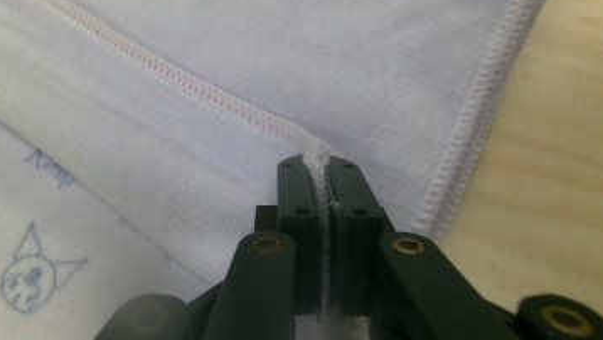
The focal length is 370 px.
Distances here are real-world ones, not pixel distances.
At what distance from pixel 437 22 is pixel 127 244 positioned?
0.430 ft

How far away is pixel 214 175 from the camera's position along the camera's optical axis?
4.64 inches

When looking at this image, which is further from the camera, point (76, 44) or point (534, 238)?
point (76, 44)

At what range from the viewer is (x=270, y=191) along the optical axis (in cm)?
11.2

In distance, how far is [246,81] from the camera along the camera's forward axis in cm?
14.5

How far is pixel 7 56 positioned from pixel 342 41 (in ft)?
0.53

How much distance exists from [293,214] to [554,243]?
80mm

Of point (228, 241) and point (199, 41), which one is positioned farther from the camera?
point (199, 41)

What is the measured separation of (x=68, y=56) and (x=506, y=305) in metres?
0.20

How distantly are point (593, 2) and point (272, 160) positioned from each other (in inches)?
5.17

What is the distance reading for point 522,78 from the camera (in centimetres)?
12.8

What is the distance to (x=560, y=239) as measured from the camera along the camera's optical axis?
108mm

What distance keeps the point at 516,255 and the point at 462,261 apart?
0.01 meters

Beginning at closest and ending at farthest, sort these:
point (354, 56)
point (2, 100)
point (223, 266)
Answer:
point (223, 266) → point (354, 56) → point (2, 100)

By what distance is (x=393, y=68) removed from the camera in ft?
0.42

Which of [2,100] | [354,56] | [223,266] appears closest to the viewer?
[223,266]

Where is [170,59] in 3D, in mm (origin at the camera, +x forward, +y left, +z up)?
(159, 58, 49)

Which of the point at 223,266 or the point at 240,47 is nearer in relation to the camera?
the point at 223,266

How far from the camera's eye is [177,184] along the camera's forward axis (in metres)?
0.12

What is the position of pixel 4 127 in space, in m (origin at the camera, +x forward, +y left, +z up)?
(0.158, 0.136, 0.020)

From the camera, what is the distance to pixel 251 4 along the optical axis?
0.16 meters

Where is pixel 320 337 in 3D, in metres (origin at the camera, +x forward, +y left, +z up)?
(0.085, -0.004, -0.039)

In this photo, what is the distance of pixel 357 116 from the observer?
0.12 m
